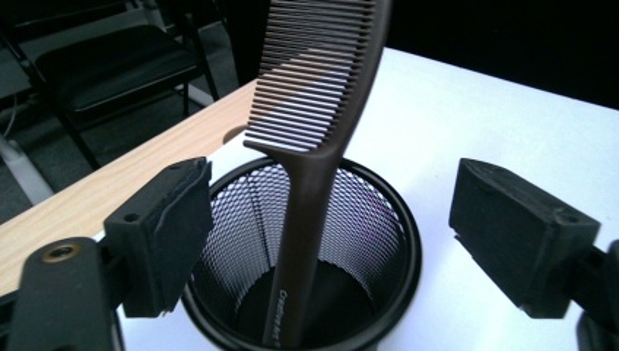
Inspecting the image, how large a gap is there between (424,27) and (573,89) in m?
0.448

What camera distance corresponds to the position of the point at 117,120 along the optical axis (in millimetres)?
1413

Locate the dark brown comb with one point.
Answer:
(310, 146)

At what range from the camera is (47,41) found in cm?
114.7

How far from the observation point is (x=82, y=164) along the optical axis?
125.3cm

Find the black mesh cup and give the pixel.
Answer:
(365,225)

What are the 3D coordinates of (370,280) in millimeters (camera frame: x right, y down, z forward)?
(35, 60, 183)

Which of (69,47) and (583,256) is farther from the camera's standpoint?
(69,47)

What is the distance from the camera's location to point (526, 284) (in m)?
0.071

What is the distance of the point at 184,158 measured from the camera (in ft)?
1.081

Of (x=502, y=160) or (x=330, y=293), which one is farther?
(x=502, y=160)

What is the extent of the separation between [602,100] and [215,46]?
1.830m

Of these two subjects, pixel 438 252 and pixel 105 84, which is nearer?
pixel 438 252

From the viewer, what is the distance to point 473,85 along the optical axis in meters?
0.381

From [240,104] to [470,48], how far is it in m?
0.842

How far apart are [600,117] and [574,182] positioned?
4.81 inches

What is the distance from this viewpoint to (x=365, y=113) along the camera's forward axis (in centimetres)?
34.4

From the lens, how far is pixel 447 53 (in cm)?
100.2

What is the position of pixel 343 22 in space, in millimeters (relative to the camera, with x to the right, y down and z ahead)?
(10, -47, 97)
